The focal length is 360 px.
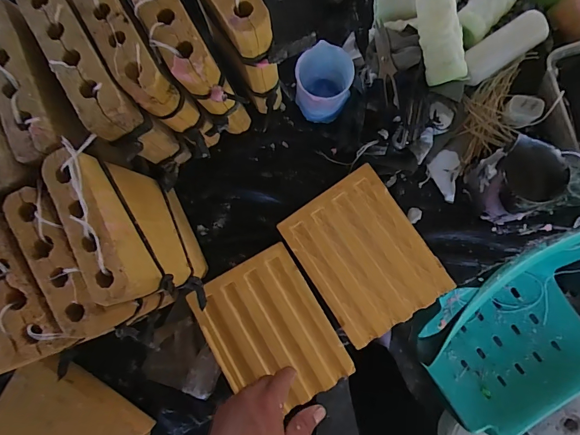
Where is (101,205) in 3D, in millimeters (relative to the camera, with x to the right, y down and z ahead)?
(-187, -12, 361)

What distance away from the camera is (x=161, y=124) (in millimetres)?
446

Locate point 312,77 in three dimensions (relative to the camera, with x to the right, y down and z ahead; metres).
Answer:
(0.033, -0.208, 0.538)

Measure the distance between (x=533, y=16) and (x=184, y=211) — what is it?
21.81 inches

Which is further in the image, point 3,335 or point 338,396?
point 338,396

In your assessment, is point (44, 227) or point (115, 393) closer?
point (44, 227)

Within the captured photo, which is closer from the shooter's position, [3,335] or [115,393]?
[3,335]

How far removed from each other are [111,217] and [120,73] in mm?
149

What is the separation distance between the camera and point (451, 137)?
509 millimetres

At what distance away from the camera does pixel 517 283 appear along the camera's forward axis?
839 millimetres

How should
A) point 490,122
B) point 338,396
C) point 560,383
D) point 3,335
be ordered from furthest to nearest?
point 338,396 > point 560,383 > point 490,122 > point 3,335

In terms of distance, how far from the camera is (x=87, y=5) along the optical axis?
38.7 centimetres

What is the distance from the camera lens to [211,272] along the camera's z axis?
0.537 meters

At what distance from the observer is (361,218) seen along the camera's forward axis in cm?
51.0

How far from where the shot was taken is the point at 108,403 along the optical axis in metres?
0.524

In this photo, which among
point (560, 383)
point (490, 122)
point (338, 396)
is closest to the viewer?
point (490, 122)

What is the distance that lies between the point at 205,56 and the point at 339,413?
1115 millimetres

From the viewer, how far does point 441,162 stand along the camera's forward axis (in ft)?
1.694

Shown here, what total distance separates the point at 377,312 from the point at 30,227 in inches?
16.57

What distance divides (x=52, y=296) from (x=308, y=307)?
12.02 inches

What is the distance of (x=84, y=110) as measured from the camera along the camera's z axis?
37.3cm

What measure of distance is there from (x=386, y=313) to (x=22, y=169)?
0.472 m

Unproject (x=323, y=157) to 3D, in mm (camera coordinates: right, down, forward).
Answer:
(50, -90, 545)
